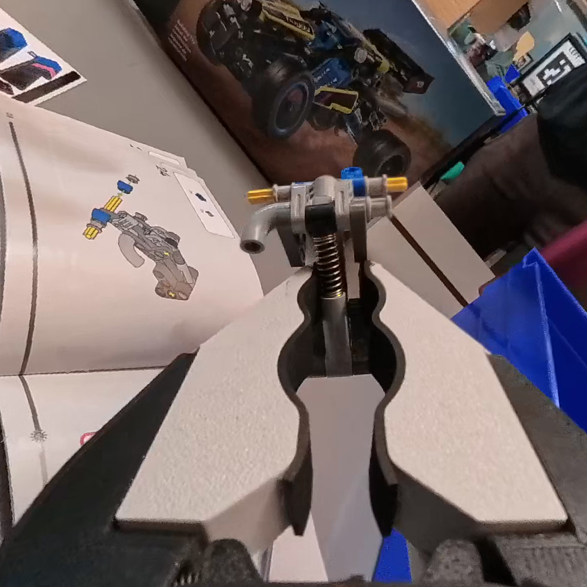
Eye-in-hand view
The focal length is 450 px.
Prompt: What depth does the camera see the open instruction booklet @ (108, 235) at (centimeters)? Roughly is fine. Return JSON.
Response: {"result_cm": 18}

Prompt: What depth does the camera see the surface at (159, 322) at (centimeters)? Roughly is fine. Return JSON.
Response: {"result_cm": 18}

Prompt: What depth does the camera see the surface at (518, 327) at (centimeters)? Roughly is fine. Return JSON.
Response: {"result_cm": 26}

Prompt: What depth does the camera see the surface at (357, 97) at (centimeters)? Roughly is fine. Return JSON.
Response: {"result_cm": 27}

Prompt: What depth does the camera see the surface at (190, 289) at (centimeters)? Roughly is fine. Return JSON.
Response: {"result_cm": 19}

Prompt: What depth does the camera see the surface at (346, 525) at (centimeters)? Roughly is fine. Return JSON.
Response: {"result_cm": 20}

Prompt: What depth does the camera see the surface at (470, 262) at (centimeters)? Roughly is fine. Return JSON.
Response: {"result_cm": 56}

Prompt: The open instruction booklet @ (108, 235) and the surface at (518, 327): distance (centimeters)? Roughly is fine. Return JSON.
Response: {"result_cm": 23}

